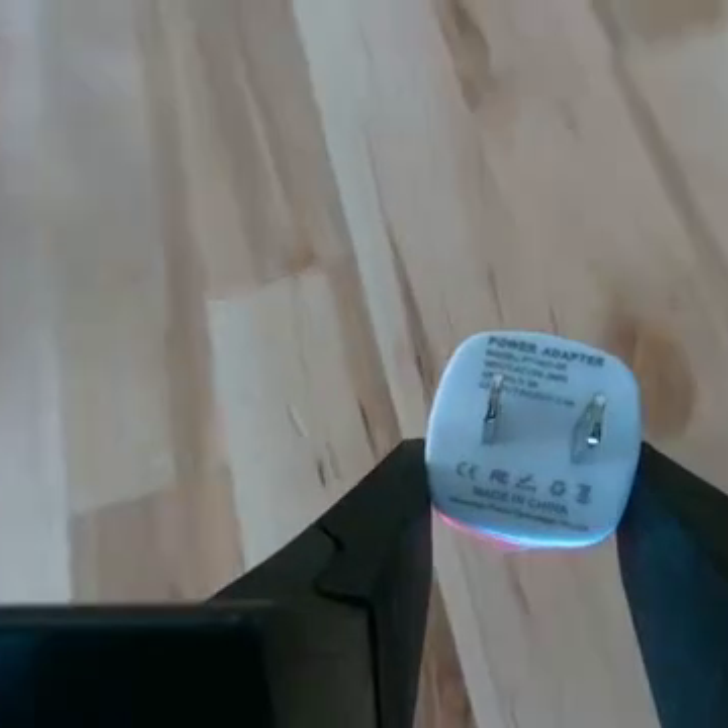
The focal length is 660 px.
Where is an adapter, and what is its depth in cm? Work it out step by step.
Pixel: (534, 439)
Edges: (507, 545), (559, 337)
Span in the image = √((559 - 507)² + (545 - 337)²) = 214 px
True span ≈ 3.1 cm
Depth = focal length · true span / span in the image = 660 · 3.1 / 214 = 9.6 cm
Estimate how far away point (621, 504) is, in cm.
9.1
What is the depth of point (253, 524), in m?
0.16
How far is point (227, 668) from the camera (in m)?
0.04
